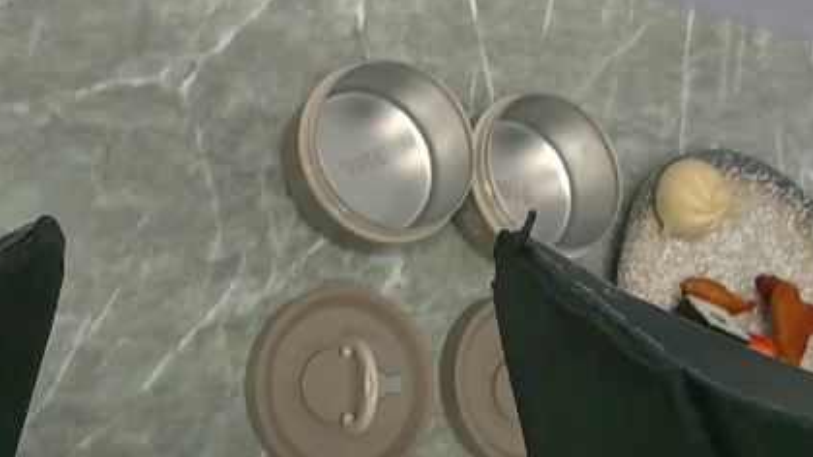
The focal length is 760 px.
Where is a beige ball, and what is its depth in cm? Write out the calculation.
Pixel: (692, 192)
Opposite edges: (692, 159), (692, 237)
Size in the image = 237 - 159 = 78 px
True size ≈ 5.8 cm
Depth = focal length * true size / size in the image = 760 * 5.8 / 78 = 56.5 cm
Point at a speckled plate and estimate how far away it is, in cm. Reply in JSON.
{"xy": [775, 231], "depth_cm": 62.7}
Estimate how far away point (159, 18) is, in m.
0.49
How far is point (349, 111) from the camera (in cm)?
50.6
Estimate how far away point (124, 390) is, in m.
0.41
